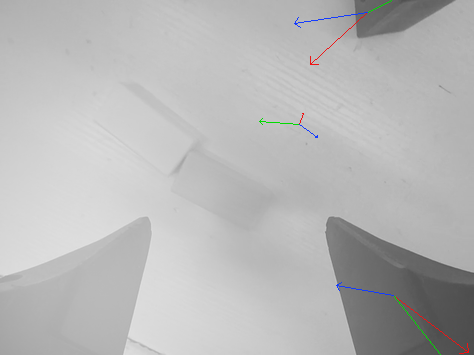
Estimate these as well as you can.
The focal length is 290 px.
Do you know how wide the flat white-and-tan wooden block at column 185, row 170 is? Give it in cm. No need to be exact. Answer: 3 cm.
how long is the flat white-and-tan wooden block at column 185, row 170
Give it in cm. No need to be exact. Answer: 6 cm.
